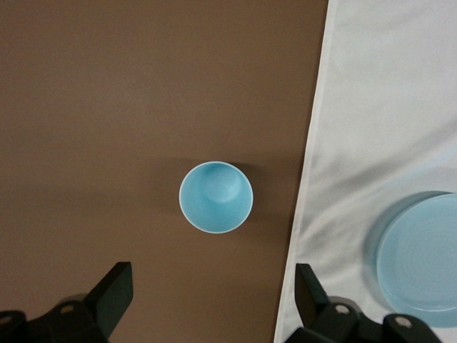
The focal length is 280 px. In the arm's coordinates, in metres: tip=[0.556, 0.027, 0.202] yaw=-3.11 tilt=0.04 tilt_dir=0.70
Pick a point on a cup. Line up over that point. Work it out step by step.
Cup: at (216, 196)
Going straight down, the gripper lands at: (228, 205)
Offset right in the image ≈ -0.016 m
Offset up in the image ≈ 0.011 m
Image right, in the arm's axes = (cos(yaw), sin(yaw)) = (cos(-3.11), sin(-3.11)) = (-1.000, -0.032)
Image up, in the arm's axes = (-sin(yaw), cos(yaw)) = (0.032, -1.000)
Move = offset right × image right + offset up × image up = -0.016 × (-1.000, -0.032) + 0.011 × (0.032, -1.000) = (0.016, -0.010) m
Target = tip + move = (0.556, 0.027) + (0.016, -0.010) = (0.572, 0.017) m
Distance to move = √(0.016² + (-0.010)²) = 0.019 m
Lined up to begin with (within 0.02 m)? 0.019 < 0.02, so yes
